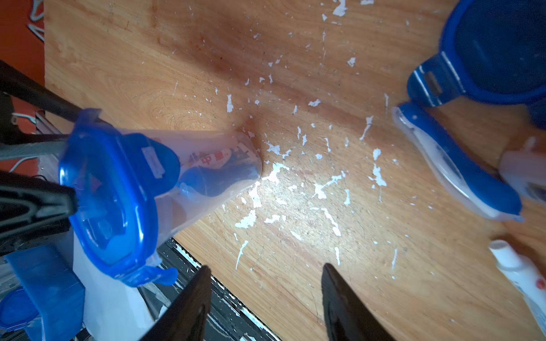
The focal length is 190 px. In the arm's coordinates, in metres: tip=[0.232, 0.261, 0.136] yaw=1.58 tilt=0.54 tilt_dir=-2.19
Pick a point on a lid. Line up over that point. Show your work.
Lid: at (118, 169)
Going straight down, the gripper lands at: (318, 199)
Offset right in the image ≈ -0.072 m
Offset up in the image ≈ 0.048 m
Image right, in the arm's axes = (cos(yaw), sin(yaw)) = (cos(1.58), sin(1.58)) = (-0.009, 1.000)
Image up, in the arm's axes = (-sin(yaw), cos(yaw)) = (-1.000, -0.009)
Move = offset right × image right + offset up × image up = -0.072 × (-0.009, 1.000) + 0.048 × (-1.000, -0.009) = (-0.047, -0.072) m
Goal = tip + move = (0.232, 0.261) + (-0.047, -0.072) = (0.185, 0.189) m
Length of the move = √((-0.047)² + (-0.072)²) = 0.086 m
Lined up before the move (within 0.02 m)? 0.086 ≥ 0.02, so no
